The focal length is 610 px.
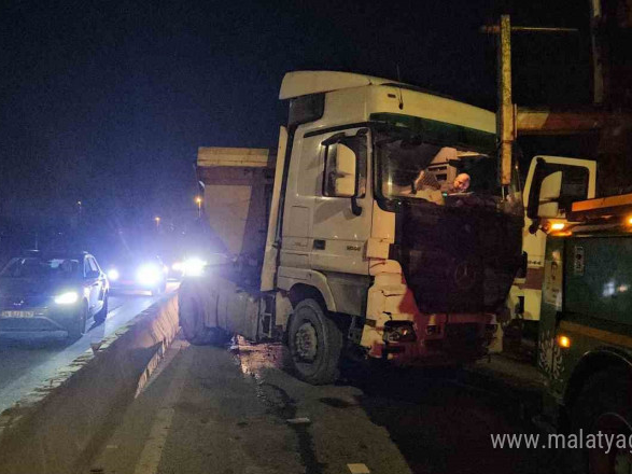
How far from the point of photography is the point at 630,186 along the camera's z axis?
14.5ft

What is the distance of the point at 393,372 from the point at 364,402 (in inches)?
71.2

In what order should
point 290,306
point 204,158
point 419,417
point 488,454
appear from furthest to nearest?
point 204,158
point 290,306
point 419,417
point 488,454

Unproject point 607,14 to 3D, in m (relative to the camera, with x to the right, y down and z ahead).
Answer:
(3.76, -2.86, 7.93)

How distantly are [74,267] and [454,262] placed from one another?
27.2ft

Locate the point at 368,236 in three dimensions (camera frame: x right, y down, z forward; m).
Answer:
(0.57, -0.01, 6.57)

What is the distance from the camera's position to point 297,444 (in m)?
5.48

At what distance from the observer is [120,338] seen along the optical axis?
22.9 feet

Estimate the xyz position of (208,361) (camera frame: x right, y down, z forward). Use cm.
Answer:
(-171, 198, 967)

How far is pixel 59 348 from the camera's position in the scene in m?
10.7

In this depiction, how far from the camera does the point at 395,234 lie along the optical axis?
657 cm

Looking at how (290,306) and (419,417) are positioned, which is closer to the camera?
(419,417)

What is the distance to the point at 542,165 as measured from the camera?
714 cm

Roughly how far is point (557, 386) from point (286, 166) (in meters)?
4.88

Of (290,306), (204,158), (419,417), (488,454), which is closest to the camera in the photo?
(488,454)

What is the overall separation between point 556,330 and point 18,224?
69139mm

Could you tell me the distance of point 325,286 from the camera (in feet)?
23.7

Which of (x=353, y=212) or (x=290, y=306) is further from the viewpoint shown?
(x=290, y=306)

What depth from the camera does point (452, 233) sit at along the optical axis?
6.87 m

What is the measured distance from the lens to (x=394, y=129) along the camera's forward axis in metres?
6.86

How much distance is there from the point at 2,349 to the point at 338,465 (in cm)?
781

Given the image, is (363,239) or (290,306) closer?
(363,239)

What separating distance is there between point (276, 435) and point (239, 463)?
813 millimetres
